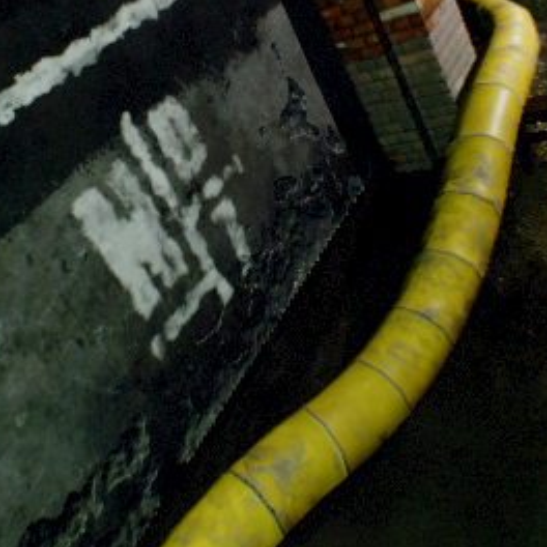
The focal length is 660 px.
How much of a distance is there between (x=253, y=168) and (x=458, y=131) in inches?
58.8

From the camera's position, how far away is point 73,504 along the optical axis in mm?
3182

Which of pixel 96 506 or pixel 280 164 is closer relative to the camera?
pixel 96 506

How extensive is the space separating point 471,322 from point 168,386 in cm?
197

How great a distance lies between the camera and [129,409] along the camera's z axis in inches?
134

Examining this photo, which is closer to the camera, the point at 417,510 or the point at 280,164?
the point at 417,510

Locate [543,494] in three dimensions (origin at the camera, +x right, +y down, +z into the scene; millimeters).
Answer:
(1311, 1032, 3551)

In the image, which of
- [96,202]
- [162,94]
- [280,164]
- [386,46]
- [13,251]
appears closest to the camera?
[13,251]

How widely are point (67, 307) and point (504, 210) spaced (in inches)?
133

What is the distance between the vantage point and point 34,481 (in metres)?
3.02

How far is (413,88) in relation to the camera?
4906 mm

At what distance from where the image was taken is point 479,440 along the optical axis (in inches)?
148

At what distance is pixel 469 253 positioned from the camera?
13.5 feet

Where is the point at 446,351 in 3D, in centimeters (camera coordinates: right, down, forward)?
(97, 40, 395)

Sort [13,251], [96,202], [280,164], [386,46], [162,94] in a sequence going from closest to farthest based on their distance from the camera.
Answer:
[13,251]
[96,202]
[162,94]
[280,164]
[386,46]

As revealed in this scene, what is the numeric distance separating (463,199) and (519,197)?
3.63ft

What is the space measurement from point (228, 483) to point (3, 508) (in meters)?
1.03

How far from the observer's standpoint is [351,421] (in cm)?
361

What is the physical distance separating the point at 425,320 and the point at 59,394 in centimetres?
202

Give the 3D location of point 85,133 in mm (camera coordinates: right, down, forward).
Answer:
(-920, -696, 3130)

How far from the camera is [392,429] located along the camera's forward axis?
3736mm

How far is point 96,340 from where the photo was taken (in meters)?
3.25

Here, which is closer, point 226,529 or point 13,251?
point 13,251
